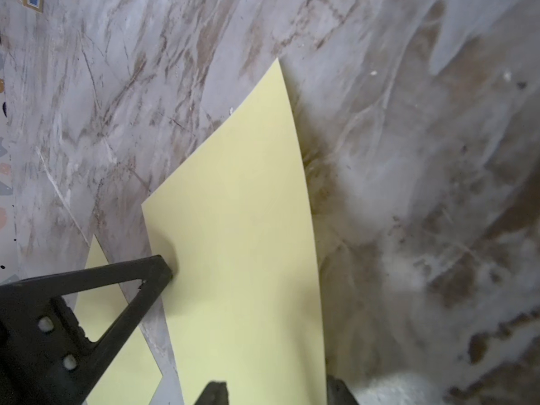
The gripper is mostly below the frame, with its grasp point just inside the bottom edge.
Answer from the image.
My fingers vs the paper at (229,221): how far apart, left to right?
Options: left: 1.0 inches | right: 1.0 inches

left: 1.0 inches

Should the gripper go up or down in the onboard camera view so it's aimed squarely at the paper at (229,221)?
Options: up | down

up

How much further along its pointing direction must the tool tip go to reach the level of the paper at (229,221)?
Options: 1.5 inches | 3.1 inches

3.1 inches

